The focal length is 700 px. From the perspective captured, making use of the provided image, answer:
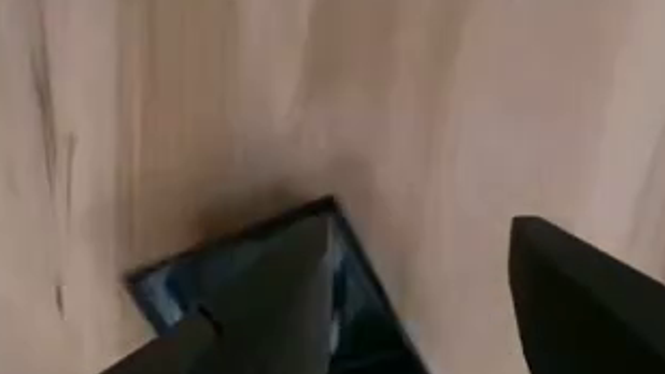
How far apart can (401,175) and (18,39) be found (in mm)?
100

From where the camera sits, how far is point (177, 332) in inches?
2.82

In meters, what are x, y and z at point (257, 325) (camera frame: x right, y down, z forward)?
(-0.007, 0.014, 0.072)

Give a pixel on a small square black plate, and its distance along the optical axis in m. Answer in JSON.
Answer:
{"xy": [371, 360], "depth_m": 0.180}

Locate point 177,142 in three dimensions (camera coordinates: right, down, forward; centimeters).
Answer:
(-3.9, -1.1, 17.8)

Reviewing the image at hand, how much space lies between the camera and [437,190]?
0.563 ft

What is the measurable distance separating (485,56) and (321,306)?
0.086m

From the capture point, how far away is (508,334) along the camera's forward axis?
0.609 feet

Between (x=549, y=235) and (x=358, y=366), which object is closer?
(x=549, y=235)

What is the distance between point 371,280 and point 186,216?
52mm

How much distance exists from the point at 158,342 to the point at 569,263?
0.049 meters

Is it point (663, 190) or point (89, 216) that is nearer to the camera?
point (663, 190)

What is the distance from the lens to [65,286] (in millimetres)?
203

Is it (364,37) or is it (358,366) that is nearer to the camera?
(364,37)

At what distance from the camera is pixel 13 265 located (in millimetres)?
203

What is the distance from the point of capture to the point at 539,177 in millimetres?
166

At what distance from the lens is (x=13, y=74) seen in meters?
0.177

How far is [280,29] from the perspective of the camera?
161 millimetres
